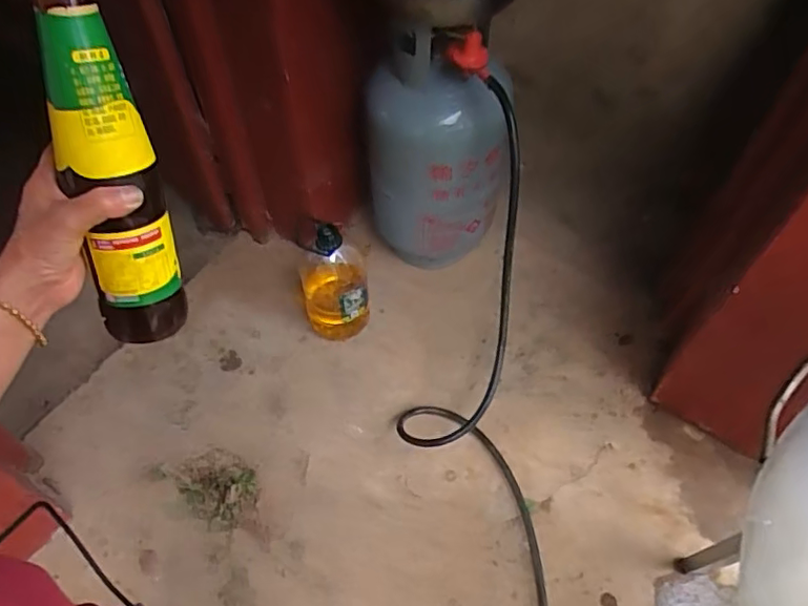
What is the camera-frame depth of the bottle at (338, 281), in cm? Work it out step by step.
Edge pixels: (324, 222), (342, 340)
True span parallel to the image plane ~ 28.5 cm
Span in pixels = sqrt((342 - 324)**2 + (340 - 222)**2) = 119 px
Focal length ~ 610 px
Depth = focal length * true span / span in pixels = 610 * 28.5 / 119 = 146.1 cm
